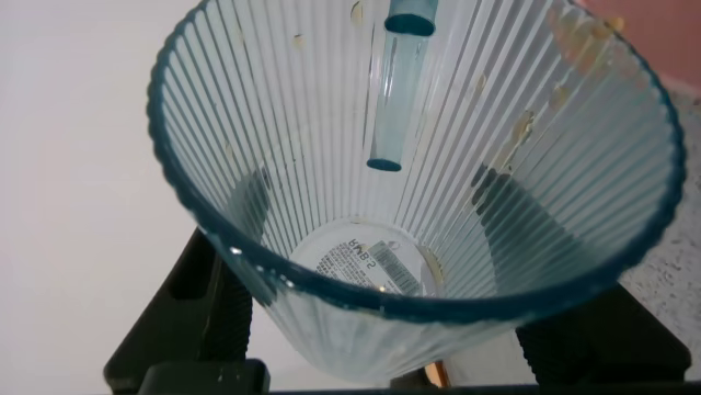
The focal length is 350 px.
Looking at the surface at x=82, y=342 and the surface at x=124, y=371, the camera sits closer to the surface at x=124, y=371.
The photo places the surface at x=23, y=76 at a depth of 306 millimetres.
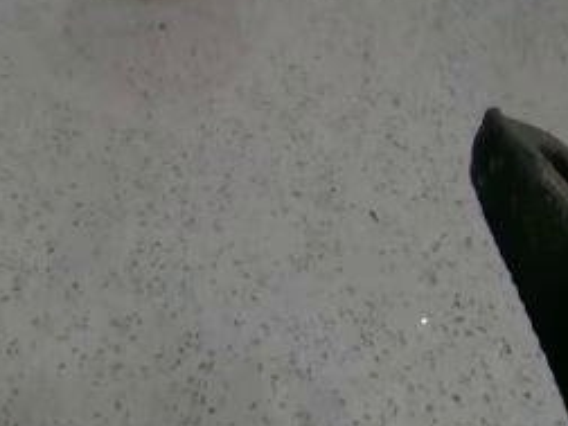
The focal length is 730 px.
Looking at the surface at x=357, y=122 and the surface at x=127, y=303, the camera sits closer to the surface at x=127, y=303.
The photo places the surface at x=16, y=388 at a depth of 277 millimetres.
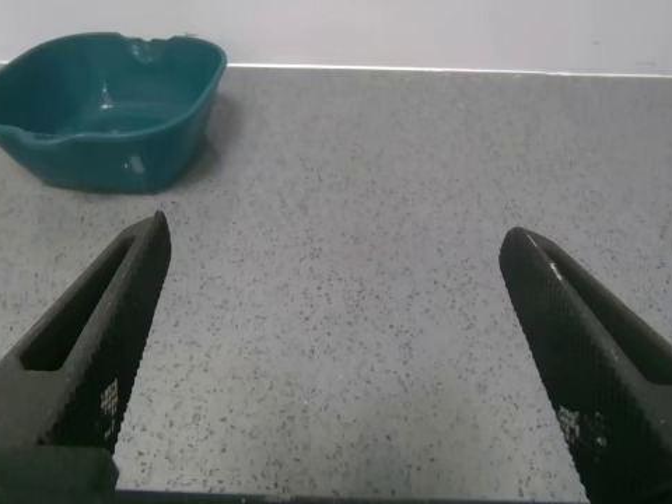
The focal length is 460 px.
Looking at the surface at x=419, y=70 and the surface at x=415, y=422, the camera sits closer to the surface at x=415, y=422.
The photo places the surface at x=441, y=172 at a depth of 459 millimetres.
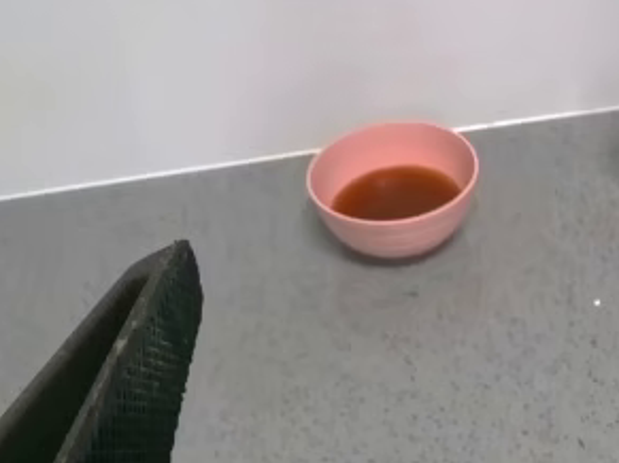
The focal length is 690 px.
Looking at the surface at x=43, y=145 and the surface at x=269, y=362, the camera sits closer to the surface at x=269, y=362.
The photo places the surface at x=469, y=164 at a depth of 599 millimetres.
